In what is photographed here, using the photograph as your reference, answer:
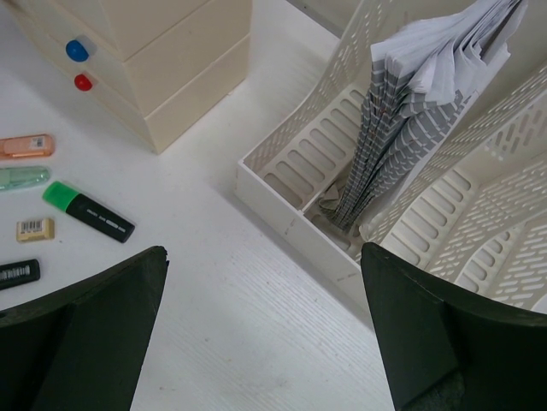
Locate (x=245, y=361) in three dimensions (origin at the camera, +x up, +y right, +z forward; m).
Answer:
(-0.166, -0.032, 0.363)

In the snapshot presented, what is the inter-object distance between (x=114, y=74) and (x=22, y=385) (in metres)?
0.303

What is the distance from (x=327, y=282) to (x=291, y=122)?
0.631 ft

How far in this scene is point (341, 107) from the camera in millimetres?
477

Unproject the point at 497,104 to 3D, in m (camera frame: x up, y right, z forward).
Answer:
(0.108, 0.234, 0.350)

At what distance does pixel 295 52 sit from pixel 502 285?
42.1 cm

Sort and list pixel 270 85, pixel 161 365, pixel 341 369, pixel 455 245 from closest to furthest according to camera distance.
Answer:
pixel 161 365 < pixel 341 369 < pixel 455 245 < pixel 270 85

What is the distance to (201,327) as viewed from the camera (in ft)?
1.205

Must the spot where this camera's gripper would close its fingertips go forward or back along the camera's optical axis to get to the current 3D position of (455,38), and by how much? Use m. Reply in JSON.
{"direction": "forward", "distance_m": 0.050}

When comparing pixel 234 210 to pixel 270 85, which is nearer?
pixel 234 210

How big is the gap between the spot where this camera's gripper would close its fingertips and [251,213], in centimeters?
26.9

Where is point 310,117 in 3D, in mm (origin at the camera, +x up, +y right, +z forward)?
(119, 47, 446)

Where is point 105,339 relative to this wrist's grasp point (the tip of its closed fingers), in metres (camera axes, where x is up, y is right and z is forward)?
(-0.018, -0.043, -0.054)

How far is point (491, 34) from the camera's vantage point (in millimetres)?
207

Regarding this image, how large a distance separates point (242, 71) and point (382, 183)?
270mm

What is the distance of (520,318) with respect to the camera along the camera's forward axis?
65 mm

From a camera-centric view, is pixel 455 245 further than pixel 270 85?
No

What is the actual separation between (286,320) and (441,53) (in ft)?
0.979

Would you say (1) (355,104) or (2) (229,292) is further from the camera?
(1) (355,104)

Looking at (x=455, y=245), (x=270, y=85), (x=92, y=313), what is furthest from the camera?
(x=270, y=85)

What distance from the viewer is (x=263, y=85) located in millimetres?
480

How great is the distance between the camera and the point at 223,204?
16.37 inches

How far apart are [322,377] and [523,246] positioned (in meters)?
0.303

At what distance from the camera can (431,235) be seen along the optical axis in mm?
436

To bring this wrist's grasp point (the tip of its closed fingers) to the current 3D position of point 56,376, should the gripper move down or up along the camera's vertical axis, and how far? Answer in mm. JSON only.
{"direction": "down", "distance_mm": 18}

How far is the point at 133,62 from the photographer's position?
0.922ft

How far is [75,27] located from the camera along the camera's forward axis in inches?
11.19
